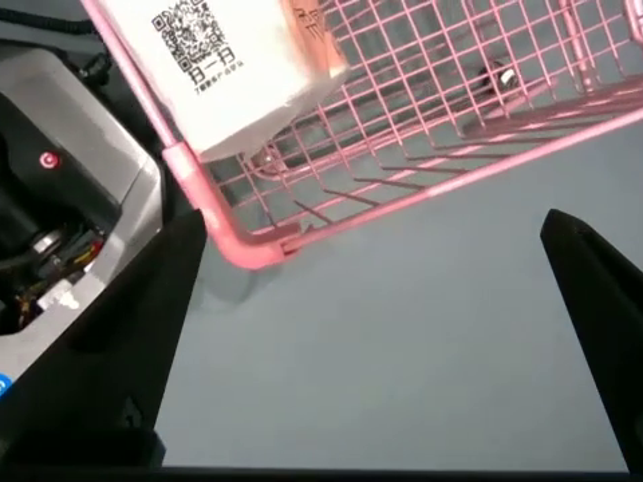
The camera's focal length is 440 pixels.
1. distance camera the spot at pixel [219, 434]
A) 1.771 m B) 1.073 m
B
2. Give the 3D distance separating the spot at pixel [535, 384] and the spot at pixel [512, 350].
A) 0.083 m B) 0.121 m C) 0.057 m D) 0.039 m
B
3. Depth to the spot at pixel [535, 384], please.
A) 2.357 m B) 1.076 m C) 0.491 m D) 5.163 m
B
